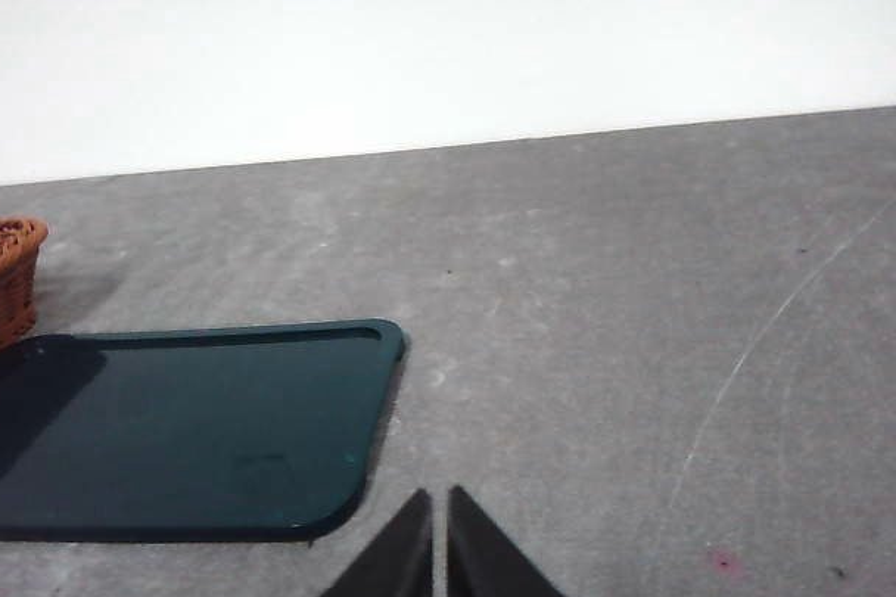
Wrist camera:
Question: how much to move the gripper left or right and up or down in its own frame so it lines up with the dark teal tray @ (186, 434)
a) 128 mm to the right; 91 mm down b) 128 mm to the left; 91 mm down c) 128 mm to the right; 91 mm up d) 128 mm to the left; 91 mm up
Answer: b

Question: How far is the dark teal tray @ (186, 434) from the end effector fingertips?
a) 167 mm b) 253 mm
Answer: b

